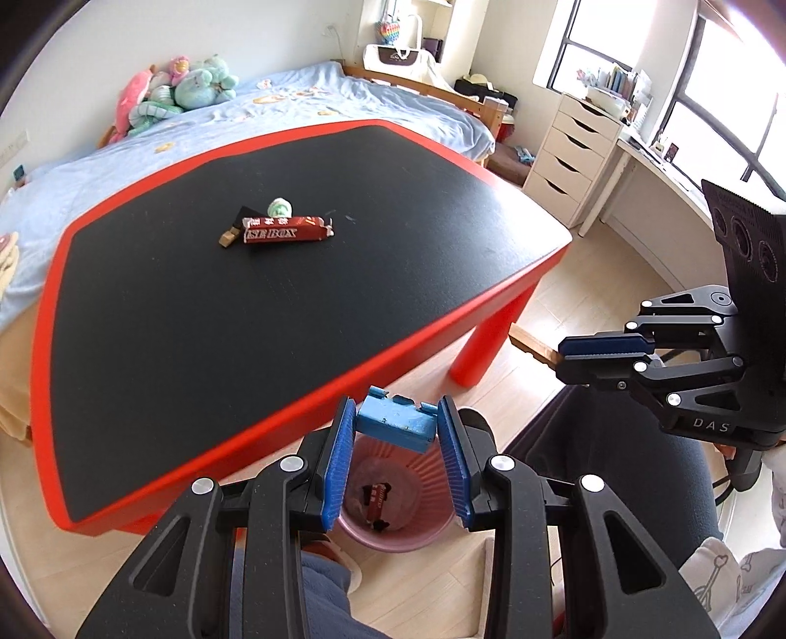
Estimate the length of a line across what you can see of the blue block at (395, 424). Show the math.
Actual size: about 2.0 cm
Edges: (390, 443), (404, 397)
Size in pixels = sqrt((404 - 390)^2 + (443 - 397)^2) = 48 px
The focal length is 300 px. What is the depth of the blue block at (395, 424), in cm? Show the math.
Distance = focal length * actual size / size in pixels = 300 * 2.0 / 48 = 12.5 cm
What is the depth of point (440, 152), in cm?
48.7
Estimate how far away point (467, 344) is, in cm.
67.8
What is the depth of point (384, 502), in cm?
55.1
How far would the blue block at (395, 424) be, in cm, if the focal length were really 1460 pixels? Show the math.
Distance = focal length * actual size / size in pixels = 1460 * 2.0 / 48 = 60.8 cm
